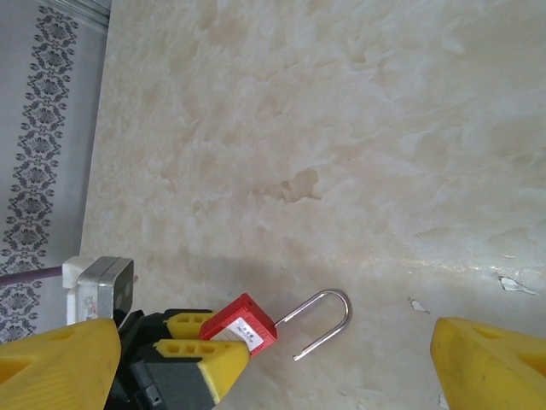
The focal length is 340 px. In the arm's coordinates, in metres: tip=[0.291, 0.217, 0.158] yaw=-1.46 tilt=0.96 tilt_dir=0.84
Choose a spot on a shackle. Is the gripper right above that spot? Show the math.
Shackle: at (347, 309)
Spot straight below the gripper: (444, 303)
Gap right in the image ≈ -0.066 m
Gap up in the image ≈ -0.007 m
Image right, in the arm's axes = (cos(yaw), sin(yaw)) = (cos(-1.46), sin(-1.46)) = (0.111, -0.994)
Image up, in the arm's axes = (-sin(yaw), cos(yaw)) = (0.994, 0.111)
Move = gap right · image right + gap up · image up = -0.066 · (0.111, -0.994) + (-0.007) · (0.994, 0.111) = (-0.014, 0.065) m
Goal = tip + move = (0.291, 0.217) + (-0.014, 0.065) = (0.277, 0.282) m
Distance to move = √((-0.014)² + 0.065²) = 0.066 m
Lined up (within 0.02 m)? 0.066 ≥ 0.02, so no
